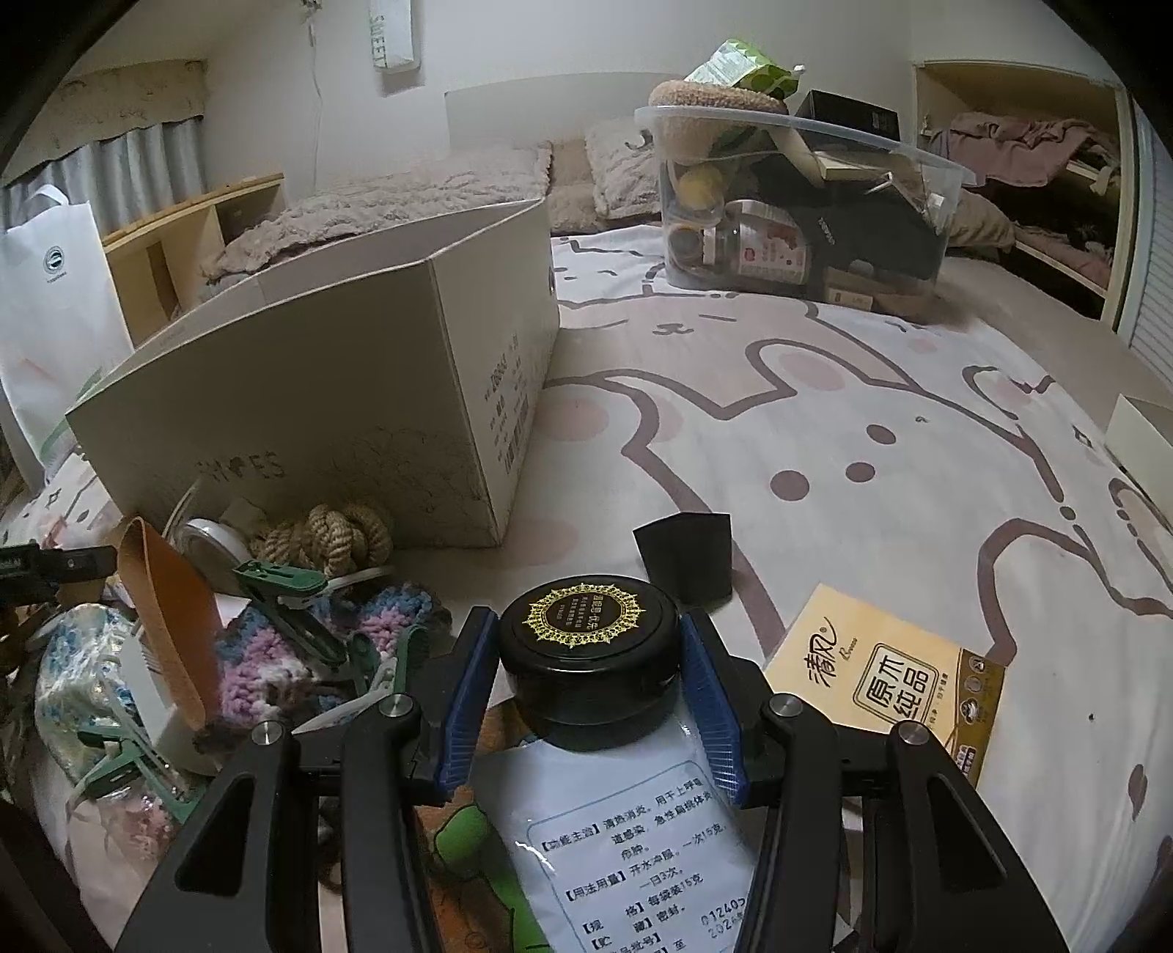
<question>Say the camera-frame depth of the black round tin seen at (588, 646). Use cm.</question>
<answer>10.4 centimetres</answer>
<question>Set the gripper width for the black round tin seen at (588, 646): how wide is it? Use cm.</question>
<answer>4.4 centimetres</answer>
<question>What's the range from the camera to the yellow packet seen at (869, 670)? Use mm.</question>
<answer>99 millimetres</answer>
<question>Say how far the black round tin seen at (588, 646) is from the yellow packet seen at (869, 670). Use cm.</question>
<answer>7.6 centimetres</answer>
